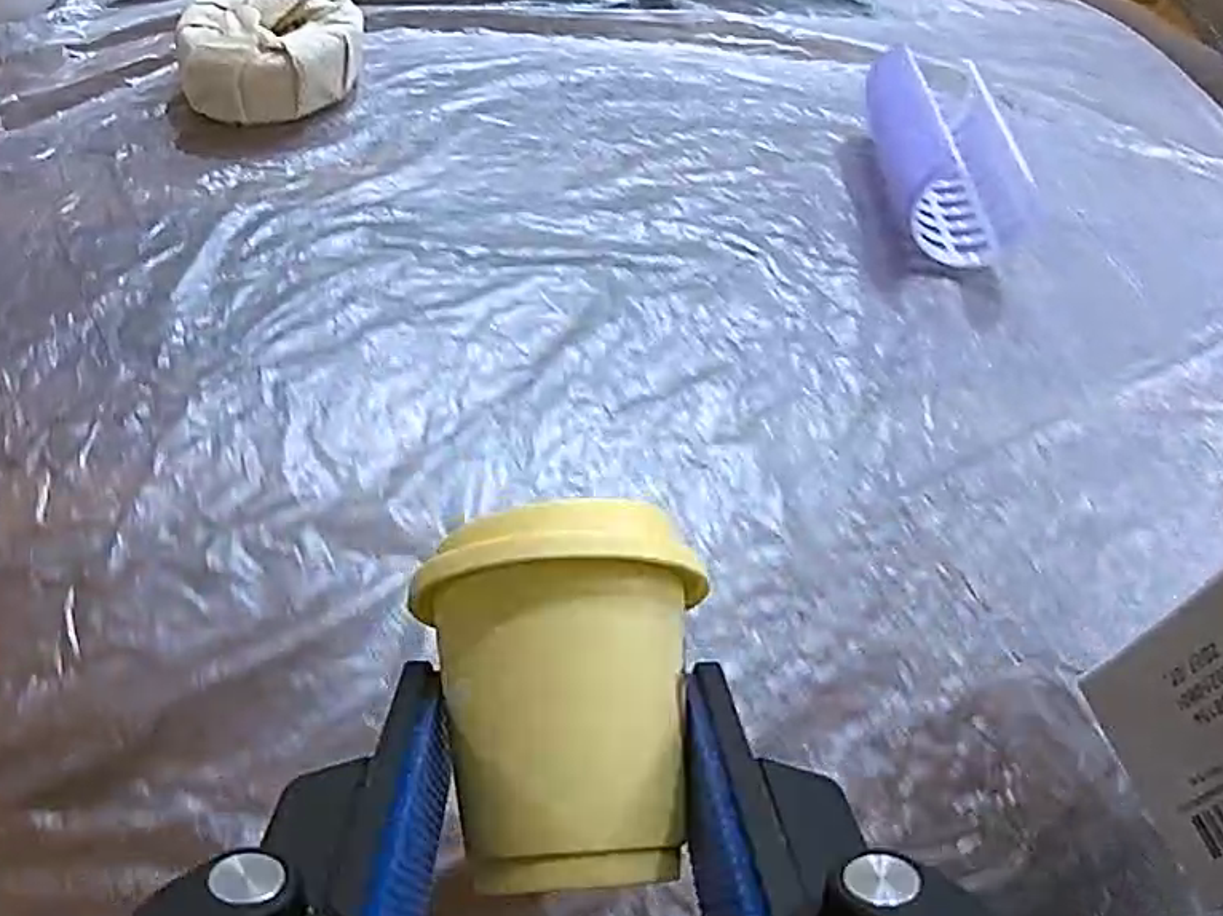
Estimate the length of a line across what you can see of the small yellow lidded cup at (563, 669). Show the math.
Actual size ≈ 4.1 cm
Edge pixels: (552, 502), (578, 889)
Apparent size = √((578 − 552)² + (889 − 502)²) = 388 px
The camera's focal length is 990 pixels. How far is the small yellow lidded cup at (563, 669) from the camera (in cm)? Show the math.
Distance = focal length × actual size ÷ apparent size = 990 × 4.1 ÷ 388 = 10.5 cm
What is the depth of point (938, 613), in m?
0.185
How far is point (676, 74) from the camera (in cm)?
29.3
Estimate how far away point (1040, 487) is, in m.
0.211
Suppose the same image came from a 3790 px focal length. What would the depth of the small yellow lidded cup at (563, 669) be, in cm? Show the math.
Distance = focal length × actual size ÷ apparent size = 3790 × 4.1 ÷ 388 = 40.0 cm
